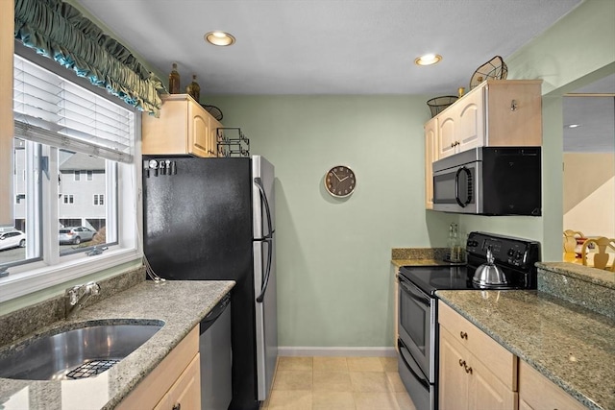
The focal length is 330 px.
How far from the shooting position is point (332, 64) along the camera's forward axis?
92.7 inches

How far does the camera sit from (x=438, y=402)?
6.28 feet

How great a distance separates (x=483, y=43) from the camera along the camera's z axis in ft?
6.72

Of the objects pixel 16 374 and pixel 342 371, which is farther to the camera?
pixel 342 371

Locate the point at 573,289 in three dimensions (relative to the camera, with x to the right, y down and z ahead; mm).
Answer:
(1342, 427, 1667)

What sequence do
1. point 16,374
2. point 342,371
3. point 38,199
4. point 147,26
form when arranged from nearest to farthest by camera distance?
1. point 16,374
2. point 38,199
3. point 147,26
4. point 342,371

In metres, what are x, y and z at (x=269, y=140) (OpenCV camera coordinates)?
(-0.35, -0.59, 3.03)

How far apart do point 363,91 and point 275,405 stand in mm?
2595

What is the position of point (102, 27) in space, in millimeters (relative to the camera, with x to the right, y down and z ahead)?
(-1114, -965, 1792)

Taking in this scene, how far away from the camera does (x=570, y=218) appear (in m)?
5.01

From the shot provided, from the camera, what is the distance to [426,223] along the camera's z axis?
10.0 ft

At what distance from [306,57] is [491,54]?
48.5 inches

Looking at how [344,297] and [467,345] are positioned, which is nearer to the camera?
[467,345]

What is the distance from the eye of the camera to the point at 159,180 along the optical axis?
2168mm

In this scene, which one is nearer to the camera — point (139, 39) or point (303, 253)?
point (139, 39)

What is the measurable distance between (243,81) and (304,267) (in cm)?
169

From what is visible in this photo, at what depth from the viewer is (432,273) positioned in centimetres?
239

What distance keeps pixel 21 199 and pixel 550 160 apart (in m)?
2.73

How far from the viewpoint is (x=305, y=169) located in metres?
3.03

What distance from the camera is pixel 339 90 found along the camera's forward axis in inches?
114

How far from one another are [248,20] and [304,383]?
2.54 metres

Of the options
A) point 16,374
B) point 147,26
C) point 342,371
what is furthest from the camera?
point 342,371

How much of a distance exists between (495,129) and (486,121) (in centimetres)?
7
